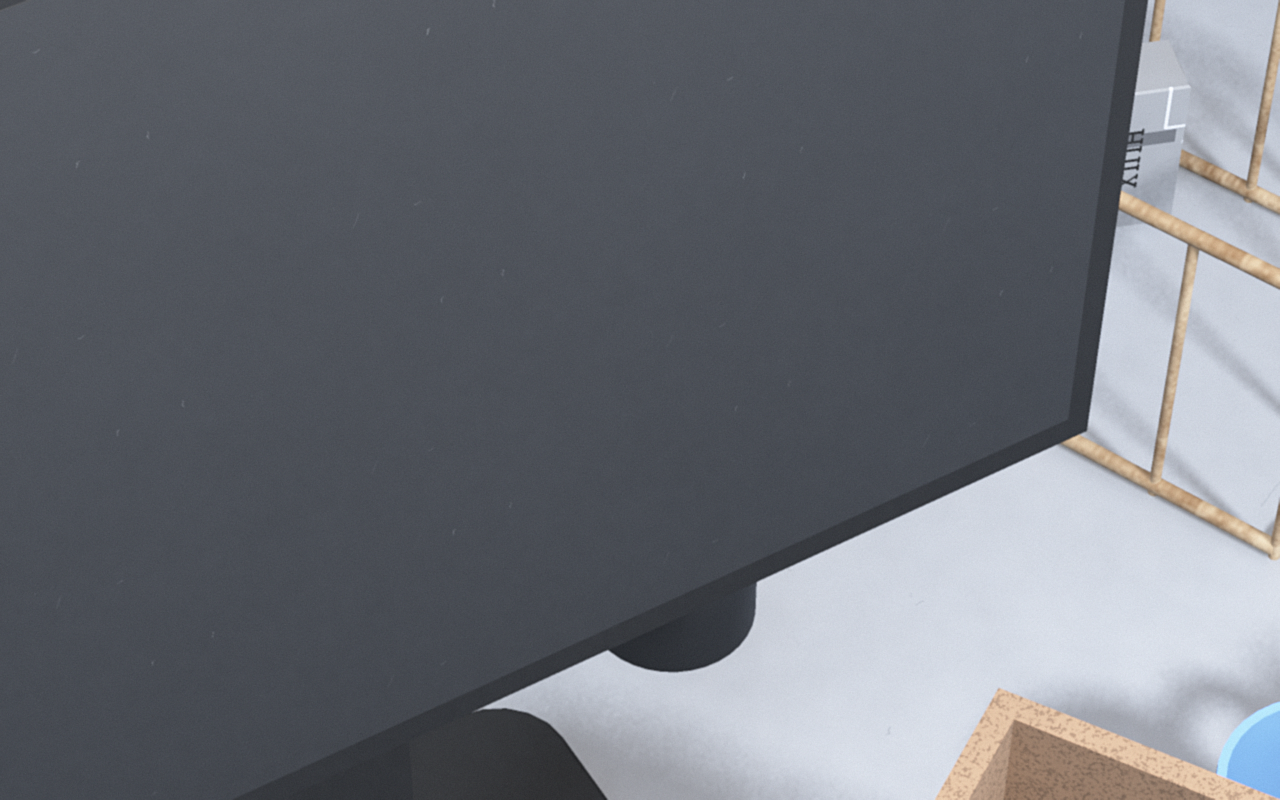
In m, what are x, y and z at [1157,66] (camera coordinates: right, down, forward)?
(0.196, -0.126, 1.363)

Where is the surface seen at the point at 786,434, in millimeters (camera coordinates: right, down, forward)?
(43, 10, 1059)

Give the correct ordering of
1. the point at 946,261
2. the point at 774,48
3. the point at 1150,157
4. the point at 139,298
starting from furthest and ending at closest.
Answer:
the point at 1150,157
the point at 946,261
the point at 774,48
the point at 139,298

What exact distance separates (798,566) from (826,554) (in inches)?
0.46

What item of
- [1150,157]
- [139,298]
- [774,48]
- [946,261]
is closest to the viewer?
[139,298]

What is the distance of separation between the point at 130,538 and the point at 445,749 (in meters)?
0.300

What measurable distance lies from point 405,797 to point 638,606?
3.72 inches

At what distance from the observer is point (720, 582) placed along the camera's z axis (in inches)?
43.00

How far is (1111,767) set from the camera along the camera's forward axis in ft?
3.335

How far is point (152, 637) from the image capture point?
3.166 ft

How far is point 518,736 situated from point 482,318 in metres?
0.300

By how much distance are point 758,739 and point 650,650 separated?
0.049 metres

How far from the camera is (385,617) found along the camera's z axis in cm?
101.4

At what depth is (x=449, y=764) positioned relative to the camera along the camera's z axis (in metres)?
1.210

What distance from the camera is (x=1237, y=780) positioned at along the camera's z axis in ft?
3.751

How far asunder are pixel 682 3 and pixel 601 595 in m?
0.220

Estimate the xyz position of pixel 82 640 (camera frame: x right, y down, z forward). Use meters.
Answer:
(-0.147, 0.064, 0.950)

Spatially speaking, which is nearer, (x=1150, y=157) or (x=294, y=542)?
(x=294, y=542)

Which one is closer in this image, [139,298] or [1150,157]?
[139,298]

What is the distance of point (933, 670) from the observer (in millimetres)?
1254

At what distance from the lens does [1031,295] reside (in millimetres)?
1079

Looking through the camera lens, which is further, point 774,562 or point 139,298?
point 774,562

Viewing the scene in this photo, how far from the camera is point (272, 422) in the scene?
0.933m
